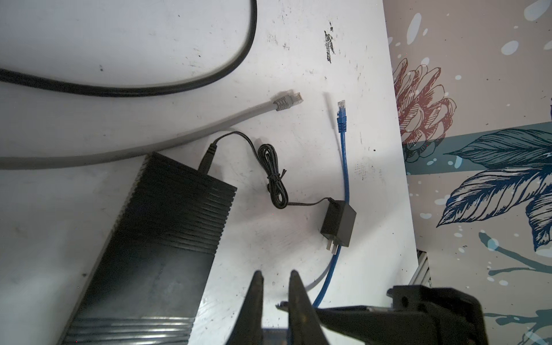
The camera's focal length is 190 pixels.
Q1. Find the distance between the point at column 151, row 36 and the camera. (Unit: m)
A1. Approximately 0.152 meters.

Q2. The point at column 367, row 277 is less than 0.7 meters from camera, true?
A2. yes

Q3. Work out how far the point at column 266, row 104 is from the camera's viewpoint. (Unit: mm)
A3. Roughly 222 millimeters from the viewpoint.

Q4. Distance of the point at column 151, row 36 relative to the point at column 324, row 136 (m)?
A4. Roughly 0.227 meters in a straight line.

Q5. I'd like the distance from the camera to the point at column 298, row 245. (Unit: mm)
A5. Estimated at 237 millimeters.

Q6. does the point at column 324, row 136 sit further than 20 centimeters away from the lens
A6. yes

